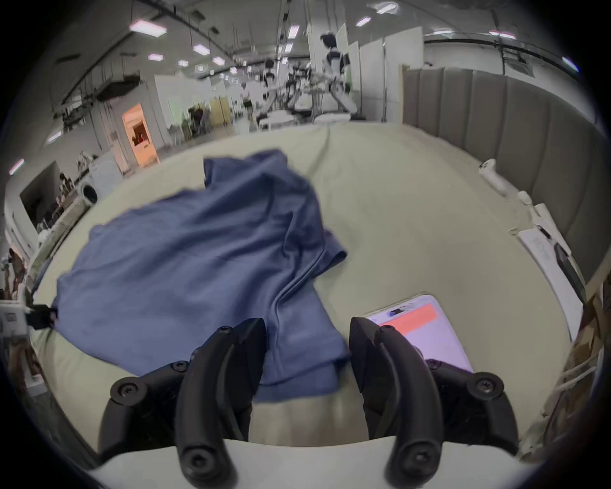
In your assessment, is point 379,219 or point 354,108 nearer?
point 379,219

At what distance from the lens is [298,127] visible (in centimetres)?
72.5

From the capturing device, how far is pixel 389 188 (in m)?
0.252

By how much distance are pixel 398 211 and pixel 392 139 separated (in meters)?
0.443

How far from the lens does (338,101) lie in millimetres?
1909

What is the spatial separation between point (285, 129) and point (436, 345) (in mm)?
888

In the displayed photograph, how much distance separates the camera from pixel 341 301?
0.441 feet

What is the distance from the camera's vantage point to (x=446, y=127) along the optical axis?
1.573 feet

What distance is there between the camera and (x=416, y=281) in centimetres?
13.7

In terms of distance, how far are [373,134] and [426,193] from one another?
43.0cm

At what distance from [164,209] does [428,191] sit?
0.449 m

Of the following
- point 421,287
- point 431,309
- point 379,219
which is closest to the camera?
point 431,309

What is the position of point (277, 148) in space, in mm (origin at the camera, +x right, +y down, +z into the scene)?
(-77, -271, 460)

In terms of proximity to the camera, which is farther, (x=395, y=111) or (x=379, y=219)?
(x=395, y=111)

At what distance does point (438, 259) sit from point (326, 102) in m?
5.473

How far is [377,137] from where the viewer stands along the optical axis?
1.648ft

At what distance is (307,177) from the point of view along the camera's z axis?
29.5cm

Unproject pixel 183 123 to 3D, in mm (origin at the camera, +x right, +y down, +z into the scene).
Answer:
(-4685, -4660, 4906)

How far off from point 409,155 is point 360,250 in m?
0.367

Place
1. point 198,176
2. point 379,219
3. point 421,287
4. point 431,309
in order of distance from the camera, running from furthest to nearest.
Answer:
point 198,176 > point 379,219 > point 421,287 > point 431,309

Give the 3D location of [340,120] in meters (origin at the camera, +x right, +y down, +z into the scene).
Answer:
(0.439, -1.560, 1.909)

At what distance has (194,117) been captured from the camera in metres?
4.962

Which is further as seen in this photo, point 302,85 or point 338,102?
point 302,85
